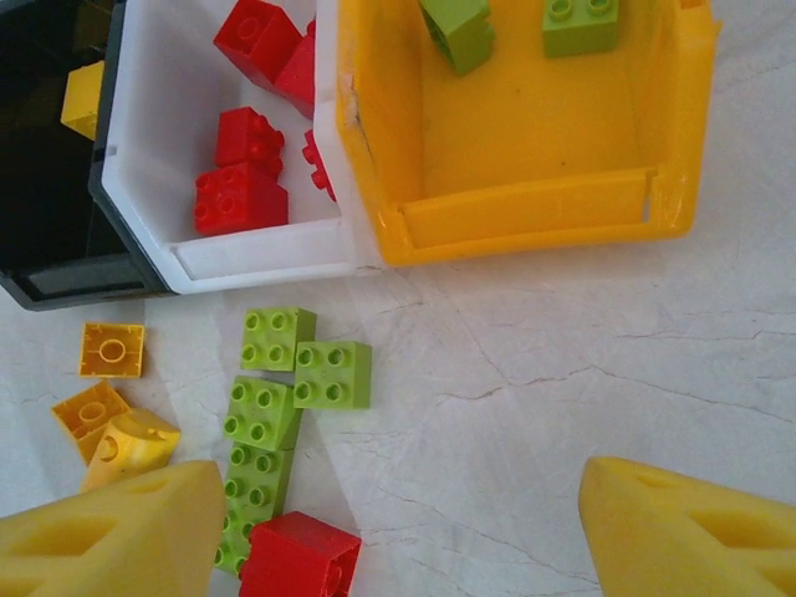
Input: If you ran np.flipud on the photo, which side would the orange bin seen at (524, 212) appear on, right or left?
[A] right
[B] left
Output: A
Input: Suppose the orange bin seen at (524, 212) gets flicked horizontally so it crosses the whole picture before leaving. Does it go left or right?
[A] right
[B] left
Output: B
